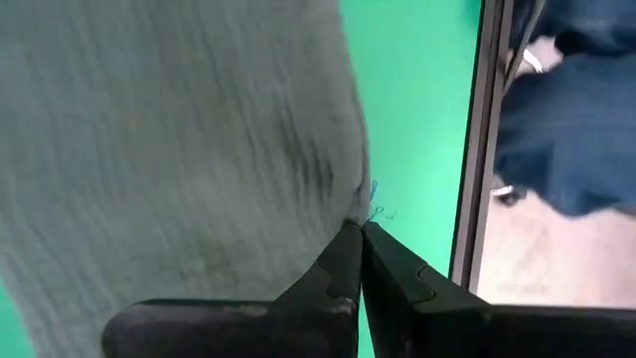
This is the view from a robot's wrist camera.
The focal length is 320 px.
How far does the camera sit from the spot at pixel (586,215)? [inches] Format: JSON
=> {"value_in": 18.0}
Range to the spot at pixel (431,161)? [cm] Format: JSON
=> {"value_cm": 18.6}
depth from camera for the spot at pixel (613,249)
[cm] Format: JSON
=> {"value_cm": 133.6}
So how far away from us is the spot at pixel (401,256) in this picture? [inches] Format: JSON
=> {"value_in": 3.1}
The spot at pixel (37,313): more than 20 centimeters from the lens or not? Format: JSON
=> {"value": false}
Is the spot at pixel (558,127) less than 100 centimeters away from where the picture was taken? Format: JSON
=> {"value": true}
